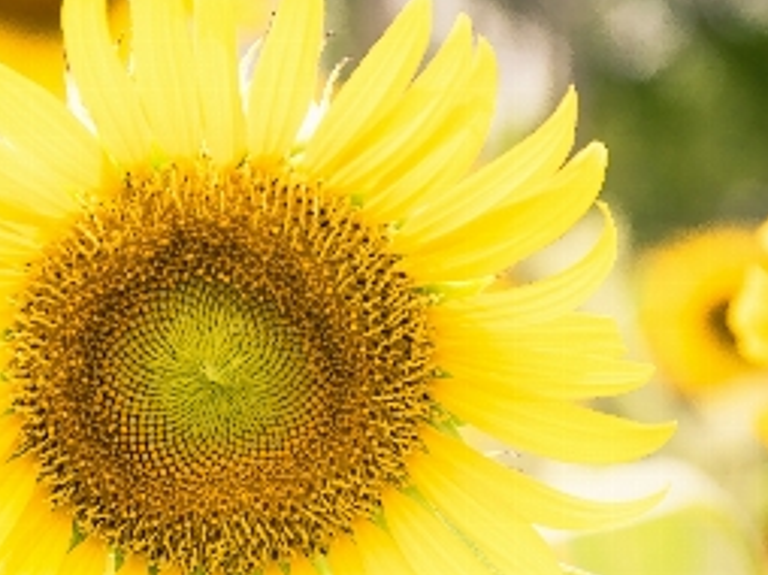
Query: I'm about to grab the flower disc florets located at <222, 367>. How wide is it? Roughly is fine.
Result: 10 cm
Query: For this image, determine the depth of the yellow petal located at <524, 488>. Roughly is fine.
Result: 49 cm
